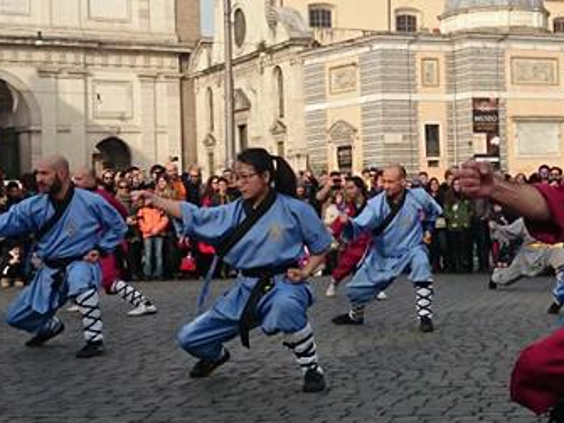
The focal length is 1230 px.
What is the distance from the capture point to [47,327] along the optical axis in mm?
11893

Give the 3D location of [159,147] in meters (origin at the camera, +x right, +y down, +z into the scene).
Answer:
(-5.77, -3.06, 59.37)

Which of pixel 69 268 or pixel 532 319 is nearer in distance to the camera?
pixel 69 268

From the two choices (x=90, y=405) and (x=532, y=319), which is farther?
(x=532, y=319)

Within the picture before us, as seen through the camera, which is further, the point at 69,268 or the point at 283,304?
the point at 69,268

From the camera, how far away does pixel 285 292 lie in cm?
886

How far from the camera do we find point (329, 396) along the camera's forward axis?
27.7ft

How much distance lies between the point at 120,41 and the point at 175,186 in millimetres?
37220

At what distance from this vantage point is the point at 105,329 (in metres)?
13.5

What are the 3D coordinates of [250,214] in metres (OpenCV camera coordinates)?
(-0.23, 0.02, 9.08)

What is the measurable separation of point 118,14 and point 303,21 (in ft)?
35.0

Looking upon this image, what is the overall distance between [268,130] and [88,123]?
10298 mm

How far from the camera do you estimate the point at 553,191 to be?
5.52m

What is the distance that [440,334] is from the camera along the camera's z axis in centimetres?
1228

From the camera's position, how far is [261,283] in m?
8.97

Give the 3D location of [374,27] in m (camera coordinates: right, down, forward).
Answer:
(5.16, -10.24, 68.27)

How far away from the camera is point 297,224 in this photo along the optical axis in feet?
29.8

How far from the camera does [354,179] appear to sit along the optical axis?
22.0 m

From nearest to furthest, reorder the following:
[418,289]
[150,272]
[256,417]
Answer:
[256,417]
[418,289]
[150,272]

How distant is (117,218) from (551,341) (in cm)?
663

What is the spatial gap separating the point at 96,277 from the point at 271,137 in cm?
5194

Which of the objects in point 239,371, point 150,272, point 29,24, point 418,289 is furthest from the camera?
point 29,24

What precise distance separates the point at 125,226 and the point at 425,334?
10.3 feet
